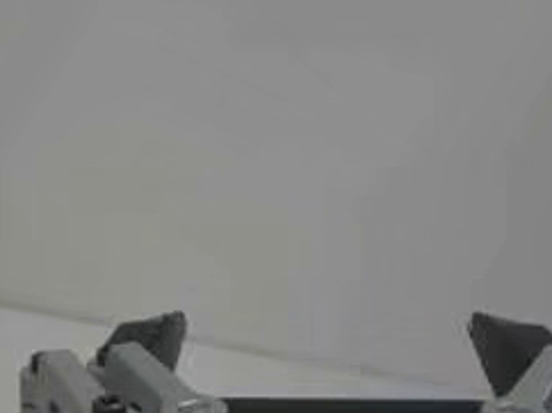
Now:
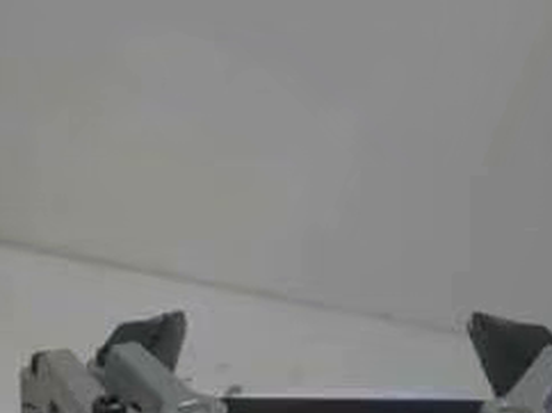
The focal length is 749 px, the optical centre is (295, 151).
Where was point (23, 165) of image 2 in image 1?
[3, 222]
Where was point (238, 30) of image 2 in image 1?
[212, 86]
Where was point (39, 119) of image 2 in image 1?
[18, 177]
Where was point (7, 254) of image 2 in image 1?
out of view
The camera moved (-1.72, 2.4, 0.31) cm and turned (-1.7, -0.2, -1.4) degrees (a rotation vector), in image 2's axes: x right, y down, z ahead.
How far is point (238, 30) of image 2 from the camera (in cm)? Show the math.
Match in image 1: (212, 86)
Lens distortion: small
Corrected for the turn = (212, 86) rotated by (1.7, 0.2, 1.4) degrees = (216, 62)
Disparity in y = 62 - 30 = 32 px
Pixels from centre = 62 - 151 = -89 px
Depth = (focal length · move down - pixels from centre · move ahead) / disparity = (749 · 2.4 - (-89) · 0.31) / 32 = (1797.6 - (-27.59)) / 32 = 1825.19 / 32 = 57.0 cm
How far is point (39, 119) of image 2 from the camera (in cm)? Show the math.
Match in image 1: (18, 177)
Lens distortion: small
Corrected for the turn = (18, 177) rotated by (1.7, 0.2, 1.4) degrees = (21, 148)
Disparity in y = 148 - 119 = 29 px
Pixels from centre = 148 - 151 = -3 px
Depth = (focal length · move down - pixels from centre · move ahead) / disparity = (749 · 2.4 - (-3) · 0.31) / 29 = (1797.6 - (-0.93)) / 29 = 1798.53 / 29 = 62.0 cm
